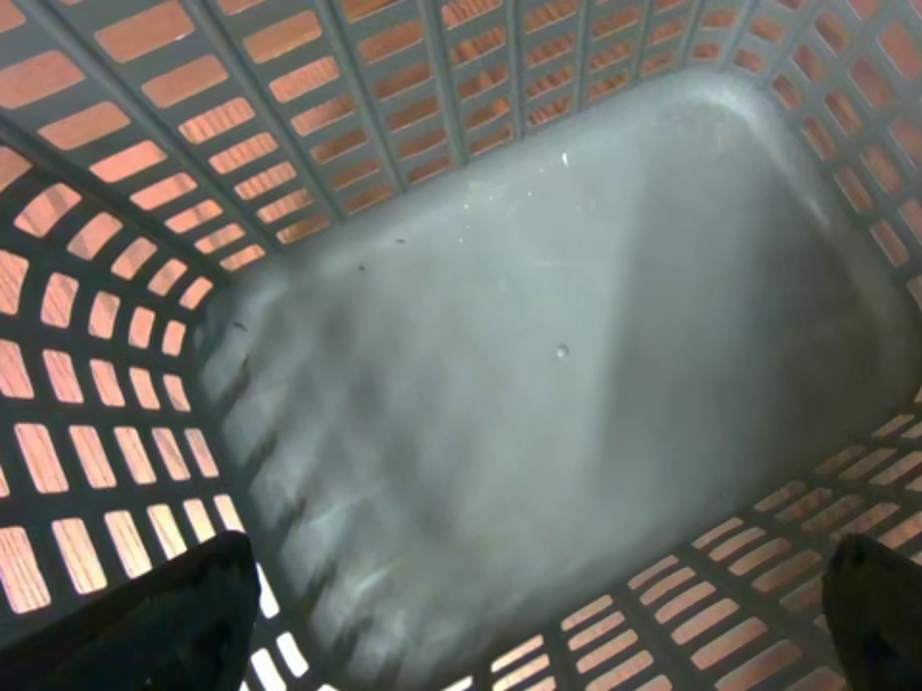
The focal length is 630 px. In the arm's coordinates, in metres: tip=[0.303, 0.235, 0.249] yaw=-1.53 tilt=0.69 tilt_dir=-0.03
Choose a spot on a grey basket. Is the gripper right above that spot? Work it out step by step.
Grey basket: pixel (164, 141)
Where the gripper would land: (507, 517)
Gap right in the image ≈ -0.124 m
Gap up in the image ≈ 0.128 m
Image right, in the arm's axes = (cos(yaw), sin(yaw)) = (cos(-1.53), sin(-1.53)) = (0.041, -0.999)
Image up, in the arm's axes = (-sin(yaw), cos(yaw)) = (0.999, 0.041)
Move = gap right * image right + gap up * image up = -0.124 * (0.041, -0.999) + 0.128 * (0.999, 0.041) = (0.123, 0.129) m
Goal = tip + move = (0.303, 0.235) + (0.123, 0.129) = (0.426, 0.364) m
Distance to move = sqrt(0.123^2 + 0.129^2) = 0.178 m
Lined up (within 0.02 m)? 0.178 >= 0.02, so no
